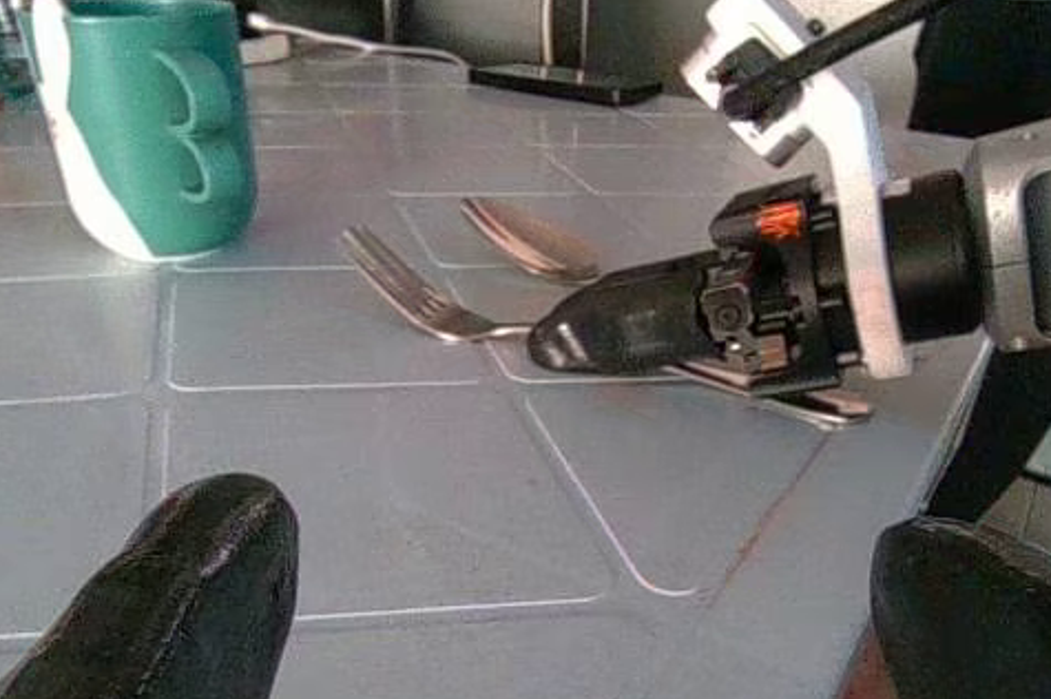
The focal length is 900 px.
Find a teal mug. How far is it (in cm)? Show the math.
Pixel: (138, 74)
Edge pixels: (51, 132), (244, 109)
Apparent size = √((244 − 51)² + (132 − 109)²) = 194 px
Real size ≈ 7.1 cm
Depth = focal length × real size / apparent size = 900 × 7.1 / 194 = 32.9 cm
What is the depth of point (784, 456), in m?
0.25
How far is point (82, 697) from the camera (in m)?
0.06
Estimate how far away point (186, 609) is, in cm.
7.3
